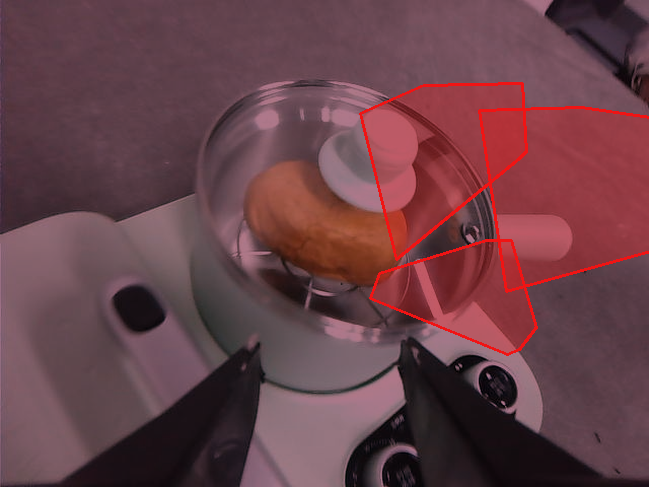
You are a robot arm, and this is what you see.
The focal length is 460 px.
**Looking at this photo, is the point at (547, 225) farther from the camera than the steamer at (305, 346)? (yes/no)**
Yes.

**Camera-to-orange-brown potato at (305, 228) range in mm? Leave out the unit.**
232

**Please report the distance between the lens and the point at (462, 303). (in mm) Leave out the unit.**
219

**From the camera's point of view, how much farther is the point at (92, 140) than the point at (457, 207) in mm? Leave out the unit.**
113

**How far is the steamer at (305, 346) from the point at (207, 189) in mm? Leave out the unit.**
85

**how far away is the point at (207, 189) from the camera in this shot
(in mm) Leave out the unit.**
214

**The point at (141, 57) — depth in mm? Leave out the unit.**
442

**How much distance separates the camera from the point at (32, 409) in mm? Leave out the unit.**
196

